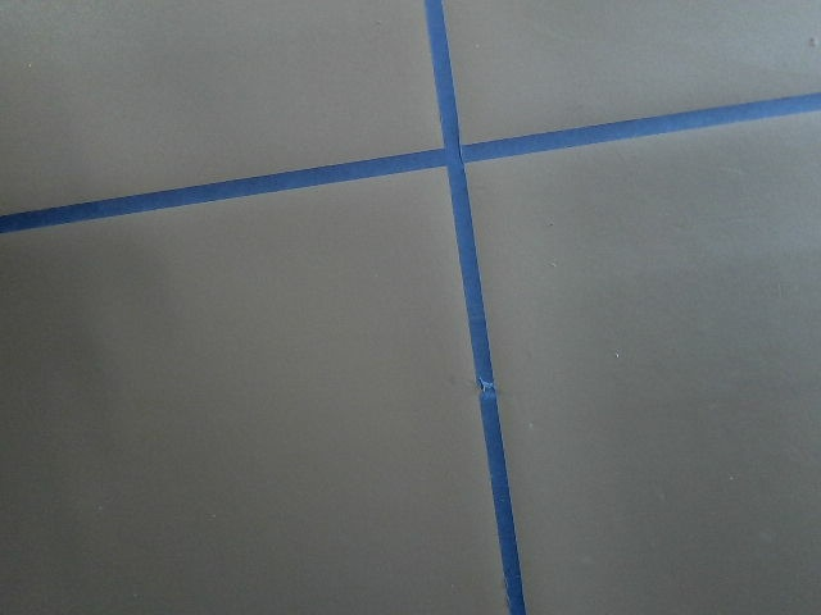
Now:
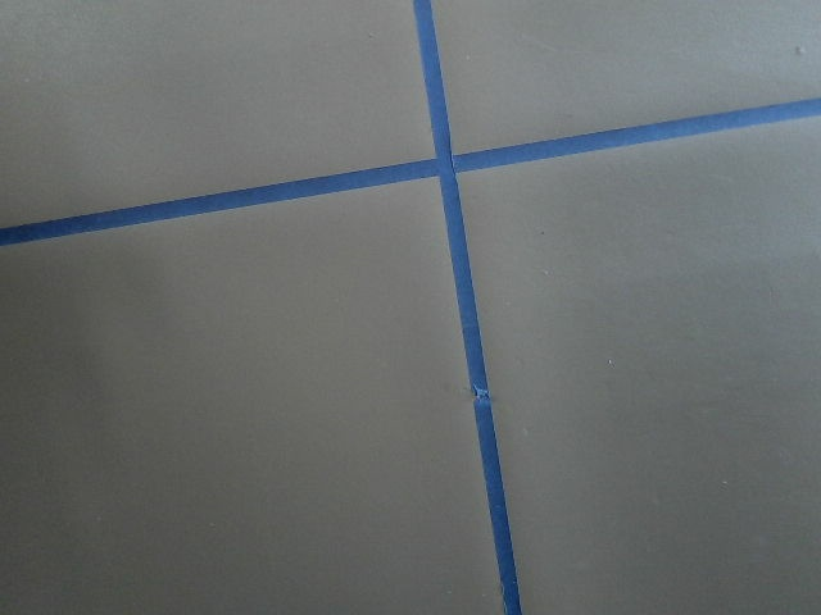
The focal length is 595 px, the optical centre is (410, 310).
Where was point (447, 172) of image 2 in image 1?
[455, 162]
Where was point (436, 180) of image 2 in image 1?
[444, 170]
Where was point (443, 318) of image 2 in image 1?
[449, 310]
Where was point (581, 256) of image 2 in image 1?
[590, 249]
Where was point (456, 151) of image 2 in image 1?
[464, 141]
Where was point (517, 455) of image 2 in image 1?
[523, 449]
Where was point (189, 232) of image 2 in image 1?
[193, 221]
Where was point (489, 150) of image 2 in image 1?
[498, 140]
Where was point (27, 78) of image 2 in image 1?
[29, 63]
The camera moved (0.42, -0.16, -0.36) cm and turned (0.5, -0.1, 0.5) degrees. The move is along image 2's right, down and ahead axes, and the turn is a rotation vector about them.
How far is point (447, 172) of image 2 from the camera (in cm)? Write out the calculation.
Match in image 1: (455, 162)
Lens distortion: small
Without the rotation = (455, 162) rotated by (-0.5, 0.1, -0.5) degrees = (455, 167)
Shift in x = 455 − 447 = 8 px, too small to triangulate
Estimated depth ≈ 34.5 cm
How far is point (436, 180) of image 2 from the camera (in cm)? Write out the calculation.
Match in image 1: (444, 170)
Lens distortion: small
Without the rotation = (444, 170) rotated by (-0.5, 0.1, -0.5) degrees = (444, 175)
Shift in x = 444 − 436 = 8 px, too small to triangulate
Estimated depth ≈ 34.6 cm
